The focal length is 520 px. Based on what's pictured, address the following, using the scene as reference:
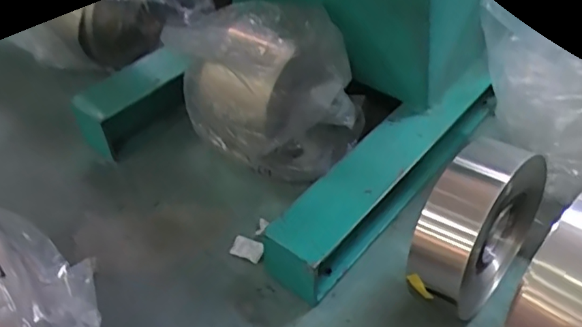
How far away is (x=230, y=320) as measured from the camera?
766 millimetres

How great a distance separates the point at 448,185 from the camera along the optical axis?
651 mm

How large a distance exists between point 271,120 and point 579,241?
0.485 metres

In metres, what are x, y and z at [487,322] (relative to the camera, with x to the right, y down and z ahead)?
(0.284, 0.230, 0.753)

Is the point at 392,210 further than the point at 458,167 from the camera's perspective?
Yes

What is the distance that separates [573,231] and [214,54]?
0.637 meters

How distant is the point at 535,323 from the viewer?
57.3cm

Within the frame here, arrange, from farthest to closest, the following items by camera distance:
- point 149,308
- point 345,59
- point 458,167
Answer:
point 345,59 → point 149,308 → point 458,167

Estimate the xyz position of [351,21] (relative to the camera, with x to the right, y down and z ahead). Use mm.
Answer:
(101, -236, 868)

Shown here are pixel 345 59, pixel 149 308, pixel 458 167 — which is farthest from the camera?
pixel 345 59

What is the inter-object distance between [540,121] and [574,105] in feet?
0.178

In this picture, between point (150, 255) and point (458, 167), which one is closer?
point (458, 167)

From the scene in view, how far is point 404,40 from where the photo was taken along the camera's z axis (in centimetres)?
87.0

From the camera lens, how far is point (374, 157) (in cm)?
84.6

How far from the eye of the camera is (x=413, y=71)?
897 millimetres

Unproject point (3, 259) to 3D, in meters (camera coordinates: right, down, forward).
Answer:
(-0.349, 0.116, 0.641)

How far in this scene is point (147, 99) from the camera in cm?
101.8

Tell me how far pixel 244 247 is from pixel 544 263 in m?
0.446

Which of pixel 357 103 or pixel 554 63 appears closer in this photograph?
pixel 554 63

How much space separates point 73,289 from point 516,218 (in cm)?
60.9

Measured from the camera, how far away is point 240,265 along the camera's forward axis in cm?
83.8

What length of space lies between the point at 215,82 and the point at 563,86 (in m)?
0.551

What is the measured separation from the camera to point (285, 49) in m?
0.859
